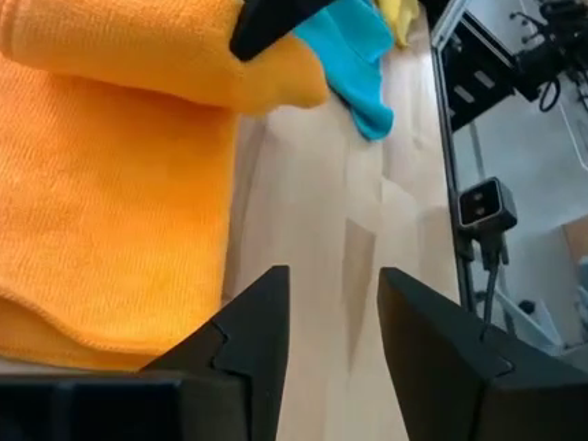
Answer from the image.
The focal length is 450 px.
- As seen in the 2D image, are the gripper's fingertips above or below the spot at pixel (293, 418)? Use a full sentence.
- The gripper's fingertips appear above the spot at pixel (293, 418) in the 2D image.
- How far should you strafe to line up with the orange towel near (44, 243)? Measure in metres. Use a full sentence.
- Lining my fingers up with the orange towel near (44, 243) takes a sideways move of 0.125 m left.
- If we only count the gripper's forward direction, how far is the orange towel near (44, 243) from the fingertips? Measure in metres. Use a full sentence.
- Moving straight along its axis, the tool tip reaches the level of the orange towel near (44, 243) after 0.084 m.
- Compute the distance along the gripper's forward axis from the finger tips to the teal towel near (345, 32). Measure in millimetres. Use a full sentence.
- Moving straight along its axis, the tool tip reaches the level of the teal towel near (345, 32) after 423 mm.
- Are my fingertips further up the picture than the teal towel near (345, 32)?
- No.
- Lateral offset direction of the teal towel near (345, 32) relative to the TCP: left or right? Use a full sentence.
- The lateral correction needed for the teal towel near (345, 32) is to the right.
